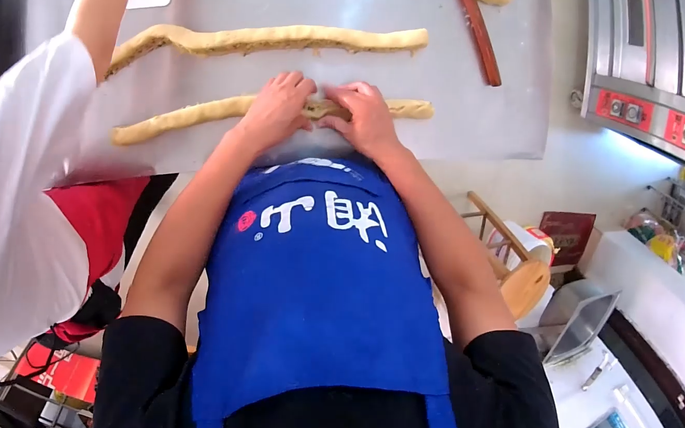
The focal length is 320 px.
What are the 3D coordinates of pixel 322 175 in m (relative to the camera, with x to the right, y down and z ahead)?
(-0.029, -0.056, 0.466)

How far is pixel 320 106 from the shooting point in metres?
0.531

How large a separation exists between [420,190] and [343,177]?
11.8 cm

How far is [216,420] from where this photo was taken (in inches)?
7.10

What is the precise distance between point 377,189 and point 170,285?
1.046 ft

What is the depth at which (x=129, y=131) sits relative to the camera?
0.462 m

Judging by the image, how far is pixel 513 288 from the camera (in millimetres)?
1017

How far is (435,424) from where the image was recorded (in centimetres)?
18.8

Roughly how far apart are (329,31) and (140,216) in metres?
0.654

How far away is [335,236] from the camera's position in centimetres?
35.3

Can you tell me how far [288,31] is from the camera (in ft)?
1.543

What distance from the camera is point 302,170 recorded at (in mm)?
483

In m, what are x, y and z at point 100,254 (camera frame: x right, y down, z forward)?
(-0.431, 0.076, 0.453)

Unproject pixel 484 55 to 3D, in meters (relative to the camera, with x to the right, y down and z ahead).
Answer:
(0.298, -0.317, 0.551)

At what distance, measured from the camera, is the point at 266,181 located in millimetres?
474
